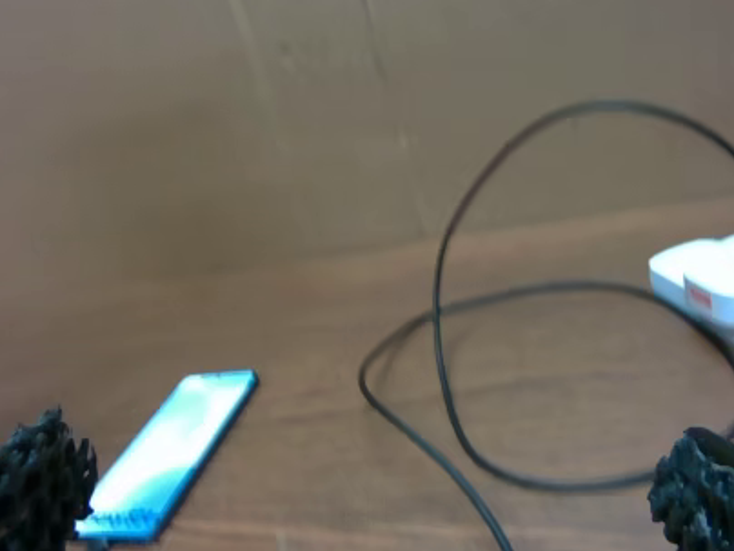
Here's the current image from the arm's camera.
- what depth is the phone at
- 39.6 cm
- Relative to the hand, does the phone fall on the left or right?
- left
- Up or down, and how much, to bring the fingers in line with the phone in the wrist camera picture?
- down by 24.7 cm
